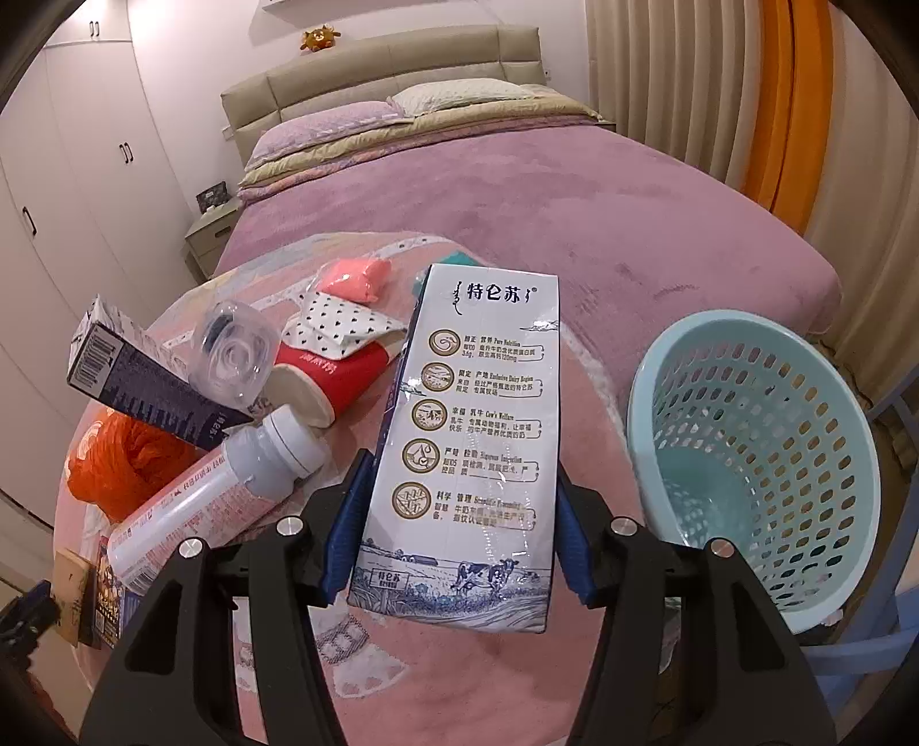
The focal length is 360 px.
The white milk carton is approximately 2.1in in width.
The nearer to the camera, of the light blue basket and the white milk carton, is the white milk carton.
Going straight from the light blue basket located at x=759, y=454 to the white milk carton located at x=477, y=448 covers 15.5in.
